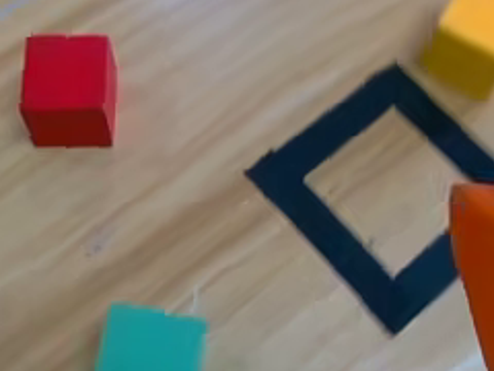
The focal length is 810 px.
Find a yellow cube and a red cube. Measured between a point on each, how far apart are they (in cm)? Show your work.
Yellow cube: pixel (486, 23), depth: about 38.2 cm
Red cube: pixel (71, 77), depth: about 37.5 cm
Offset across the image: about 19.7 cm
Depth offset = 38.2 - 37.5 = 0.7 cm
Straight-line distance = sqrt(offset across the image^2 + depth offset^2) = sqrt(19.7^2 + 0.7^2) = 19.7 cm
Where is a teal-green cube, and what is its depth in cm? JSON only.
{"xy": [149, 365], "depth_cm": 32.0}
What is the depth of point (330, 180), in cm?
39.4
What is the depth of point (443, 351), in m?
0.359
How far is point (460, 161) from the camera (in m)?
0.396
